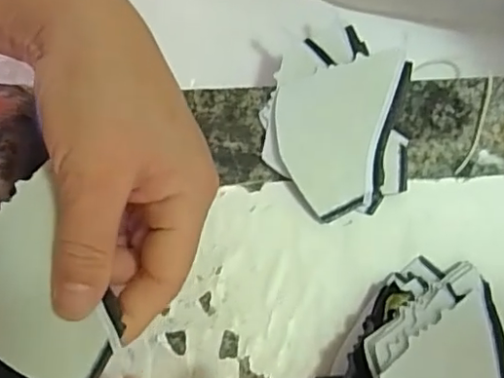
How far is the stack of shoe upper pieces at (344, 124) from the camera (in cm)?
30.9
